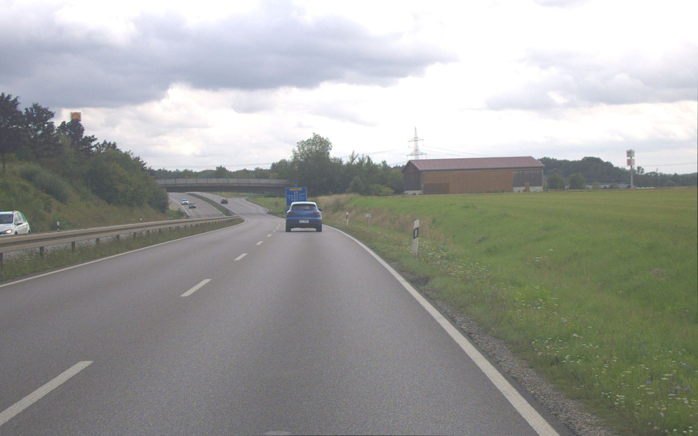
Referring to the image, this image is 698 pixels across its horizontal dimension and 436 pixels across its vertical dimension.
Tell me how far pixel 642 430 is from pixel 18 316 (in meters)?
10.3

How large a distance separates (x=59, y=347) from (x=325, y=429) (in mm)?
5315

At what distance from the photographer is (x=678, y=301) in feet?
60.9

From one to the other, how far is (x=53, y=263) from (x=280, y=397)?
64.2 feet

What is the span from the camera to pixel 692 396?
29.5 feet

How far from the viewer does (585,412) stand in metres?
9.13

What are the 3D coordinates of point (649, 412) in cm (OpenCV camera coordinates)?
(208, 135, 854)

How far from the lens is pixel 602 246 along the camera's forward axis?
28.8 metres

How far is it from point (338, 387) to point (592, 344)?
3526 mm

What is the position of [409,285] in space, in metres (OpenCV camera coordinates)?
(1.07, 1.23, 21.31)

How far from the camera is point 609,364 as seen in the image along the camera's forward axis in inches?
430

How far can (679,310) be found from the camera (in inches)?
701

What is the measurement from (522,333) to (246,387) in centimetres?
450

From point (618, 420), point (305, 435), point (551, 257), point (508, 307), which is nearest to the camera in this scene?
point (305, 435)

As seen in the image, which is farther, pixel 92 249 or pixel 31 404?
pixel 92 249

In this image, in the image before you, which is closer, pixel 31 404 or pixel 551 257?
pixel 31 404

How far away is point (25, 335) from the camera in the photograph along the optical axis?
1386 cm

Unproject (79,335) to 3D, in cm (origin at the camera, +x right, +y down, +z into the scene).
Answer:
(-297, 135, 1386)

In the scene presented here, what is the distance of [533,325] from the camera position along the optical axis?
548 inches

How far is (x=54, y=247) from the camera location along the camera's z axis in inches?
1222

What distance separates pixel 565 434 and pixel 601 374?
2.31 meters

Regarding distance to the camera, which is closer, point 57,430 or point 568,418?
point 57,430

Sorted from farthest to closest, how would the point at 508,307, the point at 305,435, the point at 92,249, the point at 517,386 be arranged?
the point at 92,249 > the point at 508,307 > the point at 517,386 > the point at 305,435
